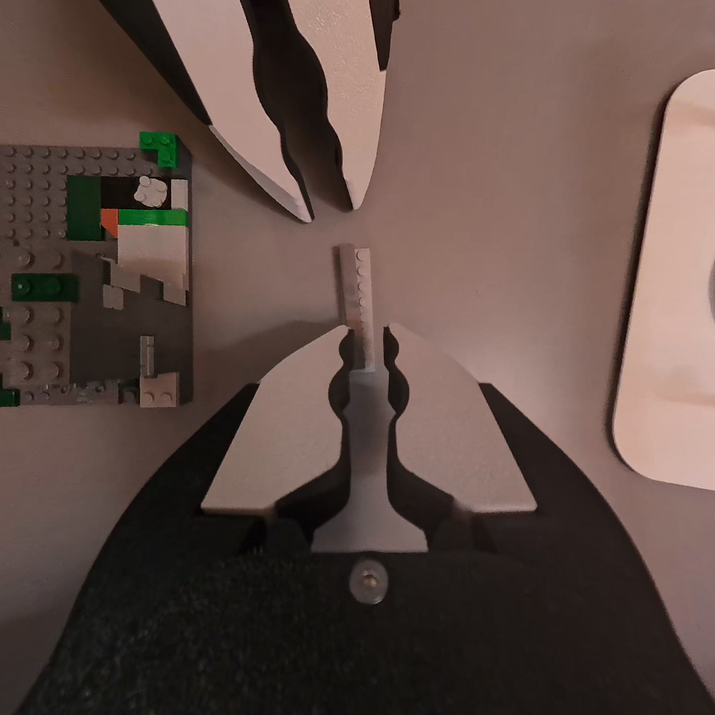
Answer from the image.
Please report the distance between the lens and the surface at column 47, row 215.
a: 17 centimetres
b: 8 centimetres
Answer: a
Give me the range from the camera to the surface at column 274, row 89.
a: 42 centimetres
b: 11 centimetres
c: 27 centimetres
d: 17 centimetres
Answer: d
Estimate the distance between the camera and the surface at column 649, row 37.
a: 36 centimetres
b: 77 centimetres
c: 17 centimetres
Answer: c
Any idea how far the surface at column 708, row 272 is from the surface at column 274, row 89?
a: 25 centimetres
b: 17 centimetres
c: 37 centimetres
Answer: a
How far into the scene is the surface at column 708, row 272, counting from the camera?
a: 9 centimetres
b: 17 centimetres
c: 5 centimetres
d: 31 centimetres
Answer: b
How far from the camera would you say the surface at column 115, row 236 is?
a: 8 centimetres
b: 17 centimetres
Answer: b
